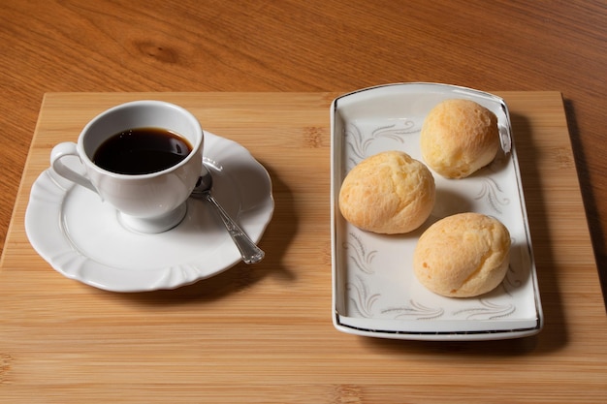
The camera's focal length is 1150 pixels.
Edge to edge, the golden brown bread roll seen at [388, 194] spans 54 mm.
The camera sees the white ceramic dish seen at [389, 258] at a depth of 657 mm.
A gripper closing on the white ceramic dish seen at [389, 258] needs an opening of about 112 mm.
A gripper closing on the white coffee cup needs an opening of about 70 mm.
